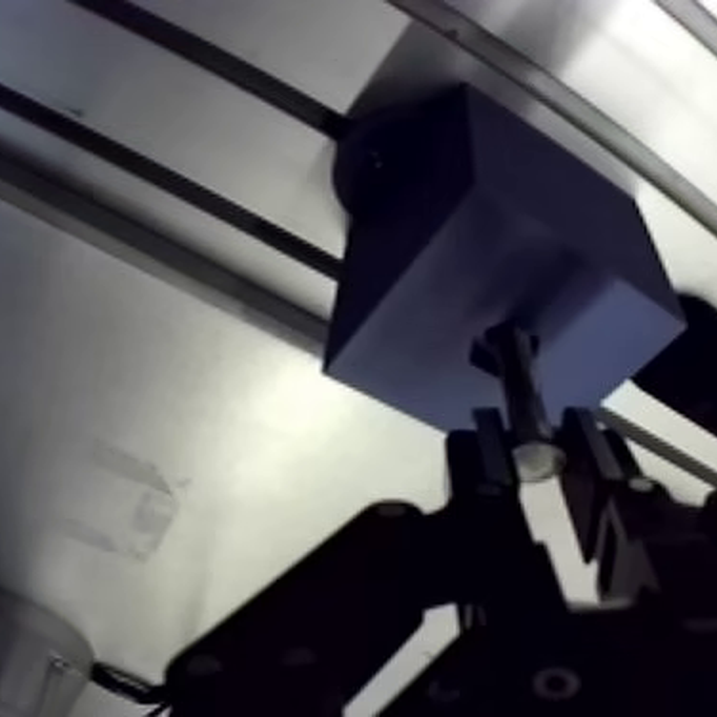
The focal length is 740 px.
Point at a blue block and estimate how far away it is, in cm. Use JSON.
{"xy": [498, 237], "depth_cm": 17.7}
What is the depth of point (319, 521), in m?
0.36
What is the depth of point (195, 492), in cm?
34.6
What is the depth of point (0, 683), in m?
0.41
